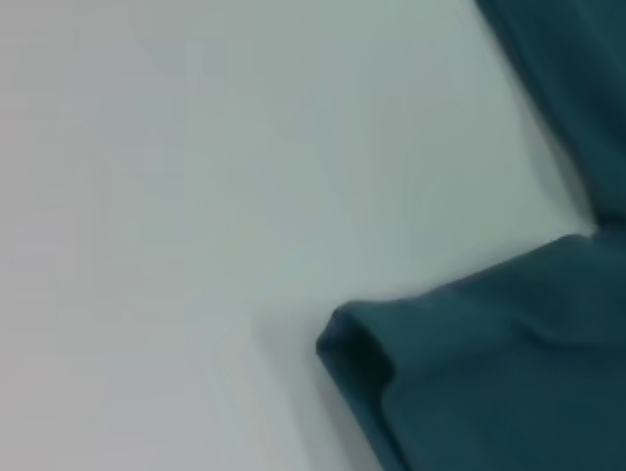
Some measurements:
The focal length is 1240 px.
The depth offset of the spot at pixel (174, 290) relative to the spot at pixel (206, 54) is -43 millimeters.
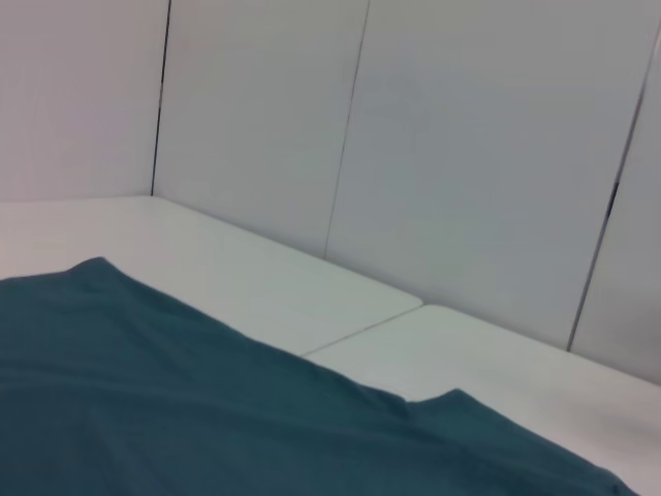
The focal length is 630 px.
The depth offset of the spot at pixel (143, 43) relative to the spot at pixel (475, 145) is 239 millimeters.
